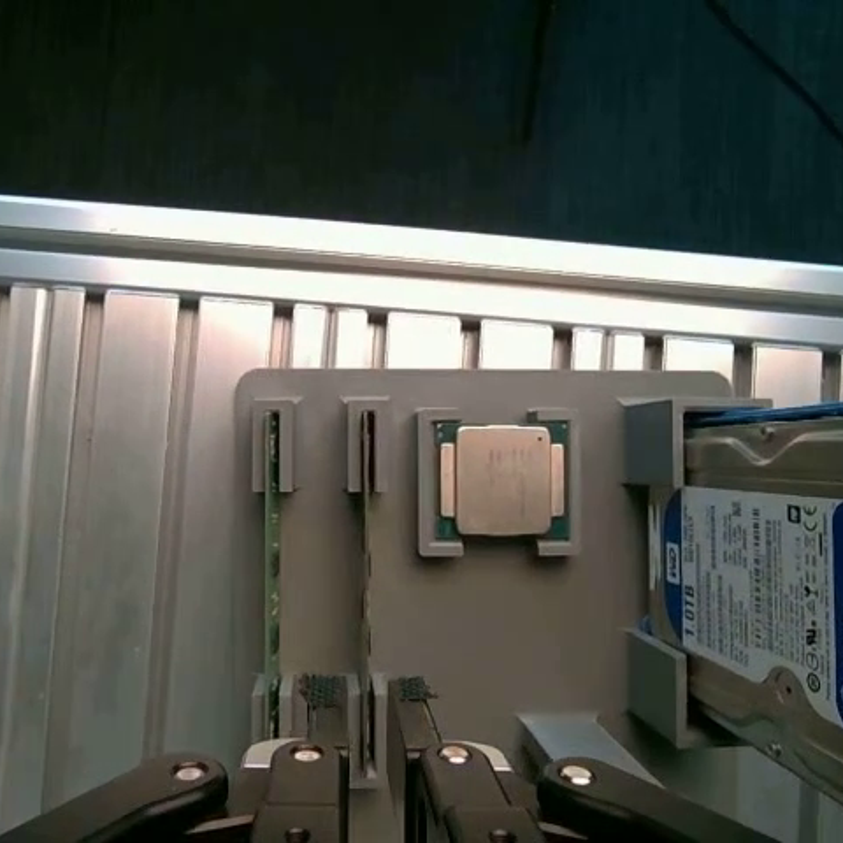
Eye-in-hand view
Is the square silver processor small enough across to fit a 6 centimeters opening? True or false? true
please estimate depth for the square silver processor
Round it. Answer in a sentence. It's roughly 27 centimeters from the lens.
